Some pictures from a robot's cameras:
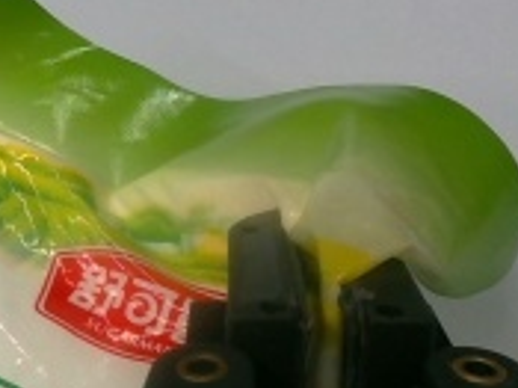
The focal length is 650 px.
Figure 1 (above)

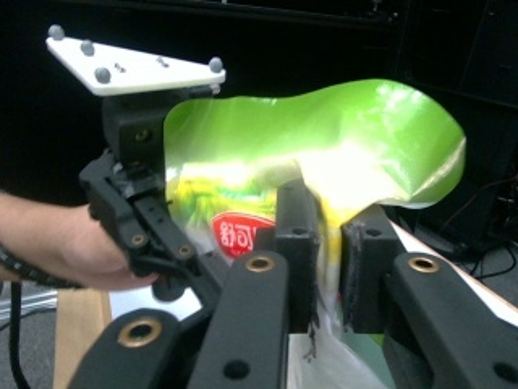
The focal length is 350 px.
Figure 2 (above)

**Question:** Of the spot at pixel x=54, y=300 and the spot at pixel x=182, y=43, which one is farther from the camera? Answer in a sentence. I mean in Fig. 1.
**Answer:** Of the spot at pixel x=182, y=43 and the spot at pixel x=54, y=300, the one with the larger depth is the spot at pixel x=182, y=43.

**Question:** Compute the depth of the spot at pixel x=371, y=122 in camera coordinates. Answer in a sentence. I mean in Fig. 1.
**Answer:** The spot at pixel x=371, y=122 lies at roughly 10.1 cm from the camera.

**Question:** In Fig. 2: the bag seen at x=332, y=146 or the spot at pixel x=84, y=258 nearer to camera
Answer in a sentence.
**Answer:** Weighing the bag seen at x=332, y=146 against the spot at pixel x=84, y=258 for camera distance, the nearer is the bag seen at x=332, y=146.

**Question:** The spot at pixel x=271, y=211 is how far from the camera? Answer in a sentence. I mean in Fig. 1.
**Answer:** The distance from the camera to the spot at pixel x=271, y=211 comes out to 10.2 cm.

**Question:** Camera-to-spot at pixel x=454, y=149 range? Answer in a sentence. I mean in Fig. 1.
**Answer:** The distance from the camera to the spot at pixel x=454, y=149 is 9.9 cm.

